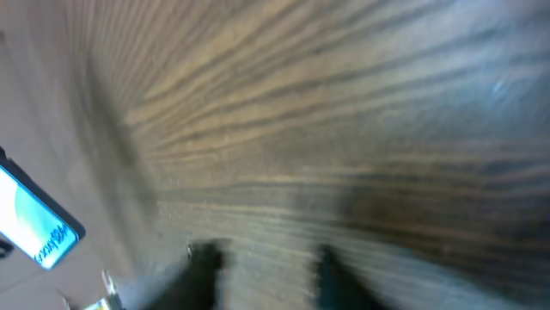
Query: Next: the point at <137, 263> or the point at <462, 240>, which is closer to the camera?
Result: The point at <462, 240>
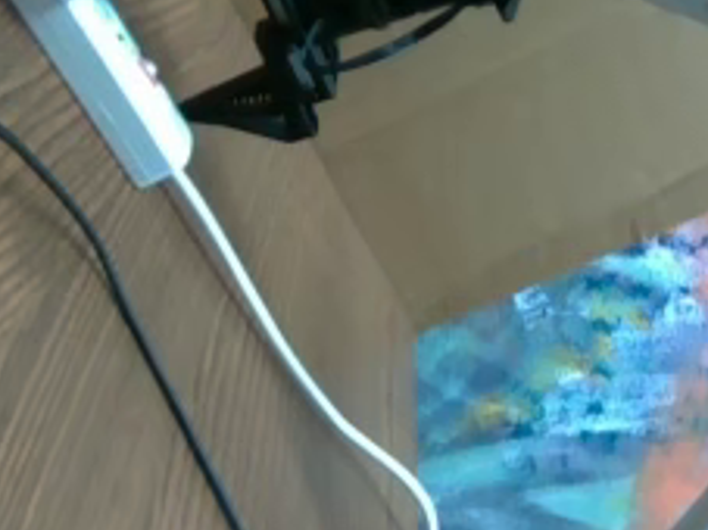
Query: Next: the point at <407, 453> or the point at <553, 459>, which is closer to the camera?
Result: The point at <407, 453>
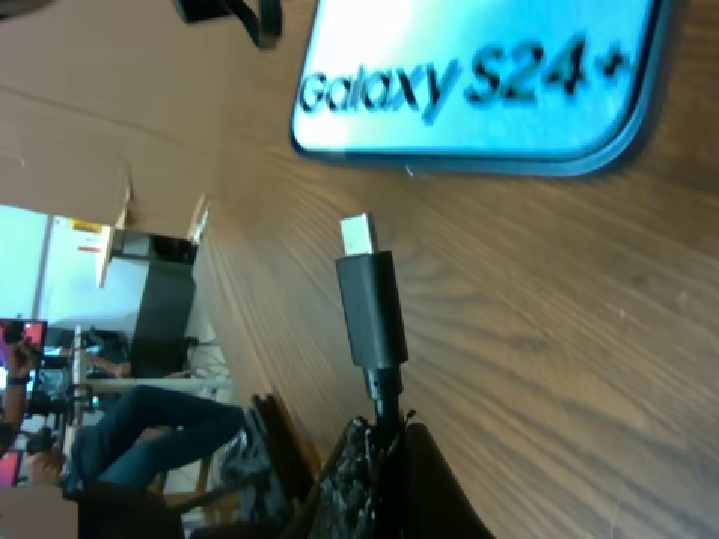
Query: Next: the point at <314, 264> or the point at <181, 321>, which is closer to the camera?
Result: The point at <314, 264>
